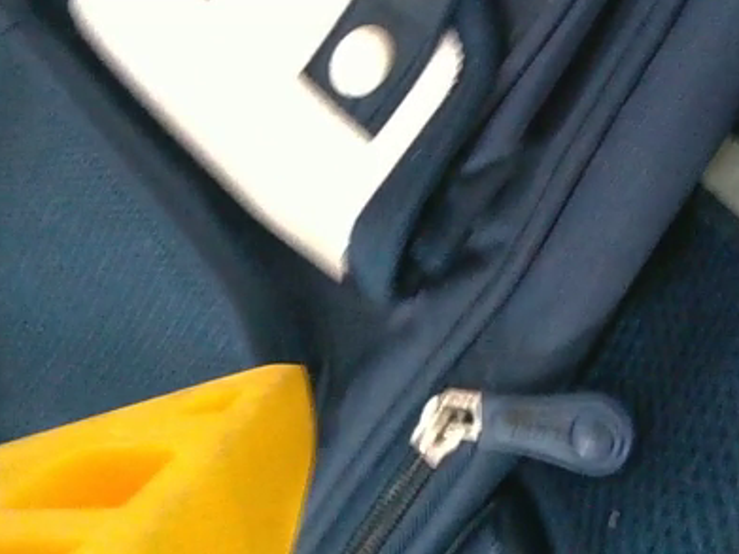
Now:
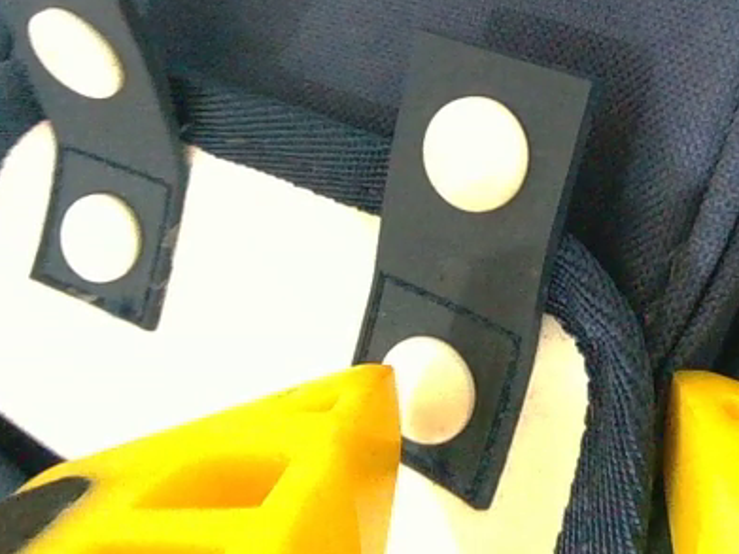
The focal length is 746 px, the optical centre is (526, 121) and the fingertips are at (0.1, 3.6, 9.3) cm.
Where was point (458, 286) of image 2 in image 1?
[403, 0]
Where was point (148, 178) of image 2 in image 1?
out of view
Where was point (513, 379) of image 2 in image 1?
[417, 59]
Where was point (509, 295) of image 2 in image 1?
[428, 10]
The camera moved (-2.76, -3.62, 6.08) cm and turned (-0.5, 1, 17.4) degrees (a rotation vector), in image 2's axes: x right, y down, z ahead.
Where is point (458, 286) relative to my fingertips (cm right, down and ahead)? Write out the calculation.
Match in image 1: (403, 0)
Lens distortion: small
With the camera's turn undone = (403, 0) rotated by (0.5, -1, -17.4) degrees = (358, 37)
Parallax in y = 37 - 286 = -249 px
Pixels from centre = 37 - 121 = -84 px
Depth = (focal length * move down - pixels from centre * move ahead) / parallax = (746 * (-3.62) - (-84) * 6.08) / (-249) = (-2700.52 - (-510.72)) / (-249) = -2189.8 / (-249) = 8.8 cm
Right of the camera = (x - centre x) * depth / focal length = (458 - 526) * 8.8 / 746 = -0.8 cm
Down from the camera = (y - centre y) * depth / focal length = (286 - 121) * 8.8 / 746 = 1.9 cm
Offset = (right, down, depth) - fingertips = (-0.8, 1.9, 8.8) - (0.1, 3.6, 9.3) = (-0.9, -1.7, -0.5) cm
If I closed now, would that point be between the fingertips? maybe
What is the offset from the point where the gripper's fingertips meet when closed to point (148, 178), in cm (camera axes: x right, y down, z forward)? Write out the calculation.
Match in image 1: out of view, so can't triangulate
Estimated depth ~ 11.1 cm
Right of the camera = (x - centre x) * depth / focal length = (148 - 526) * 11.1 / 746 = -5.6 cm
Down from the camera = (y - centre y) * depth / focal length = (178 - 121) * 11.1 / 746 = 0.8 cm
Offset = (right, down, depth) - fingertips = (-5.6, 0.8, 11.1) - (0.1, 3.6, 9.3) = (-5.7, -2.8, 1.8) cm
If I closed now, would that point be between the fingertips? no
